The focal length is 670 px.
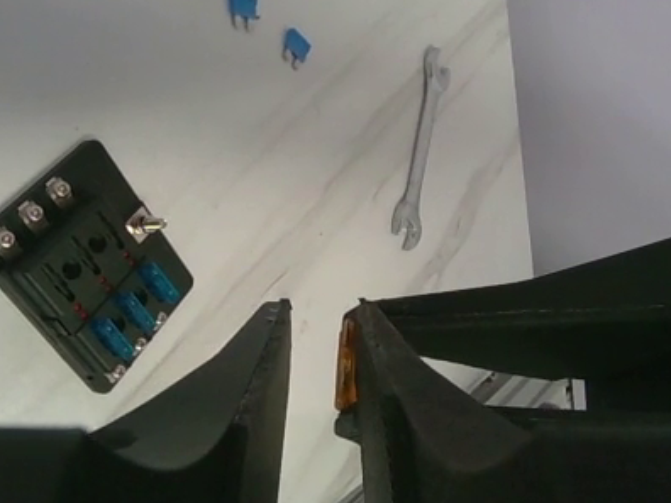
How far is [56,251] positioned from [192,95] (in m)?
0.116

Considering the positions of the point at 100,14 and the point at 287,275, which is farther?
the point at 287,275

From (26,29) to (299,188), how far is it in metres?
0.179

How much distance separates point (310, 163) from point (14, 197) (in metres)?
0.190

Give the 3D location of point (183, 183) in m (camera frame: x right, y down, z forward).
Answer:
(-0.074, -0.033, 0.321)

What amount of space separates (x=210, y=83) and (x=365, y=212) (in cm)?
15.4

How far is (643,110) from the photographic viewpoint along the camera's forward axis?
667mm

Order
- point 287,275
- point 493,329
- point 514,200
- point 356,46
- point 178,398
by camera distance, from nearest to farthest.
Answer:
point 178,398
point 493,329
point 287,275
point 356,46
point 514,200

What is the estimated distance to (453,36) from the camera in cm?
57.2

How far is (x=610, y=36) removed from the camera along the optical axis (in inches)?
26.10

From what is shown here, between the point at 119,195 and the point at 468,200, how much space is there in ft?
1.211

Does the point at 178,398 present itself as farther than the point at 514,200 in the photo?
No

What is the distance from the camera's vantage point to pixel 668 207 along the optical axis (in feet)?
2.222

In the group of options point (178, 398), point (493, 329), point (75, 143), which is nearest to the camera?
point (178, 398)

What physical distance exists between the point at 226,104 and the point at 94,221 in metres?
0.116

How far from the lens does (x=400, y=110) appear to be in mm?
495

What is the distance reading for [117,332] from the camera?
0.256 meters

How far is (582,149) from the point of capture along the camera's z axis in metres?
0.705

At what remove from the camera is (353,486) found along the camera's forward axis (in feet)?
1.435

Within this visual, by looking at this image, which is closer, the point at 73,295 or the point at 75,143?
the point at 73,295

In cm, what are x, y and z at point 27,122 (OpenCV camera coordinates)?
(-12.1, -5.1, 25.6)

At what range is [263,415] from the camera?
11.4cm

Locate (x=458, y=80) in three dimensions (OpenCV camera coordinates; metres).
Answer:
(0.107, -0.149, 0.576)
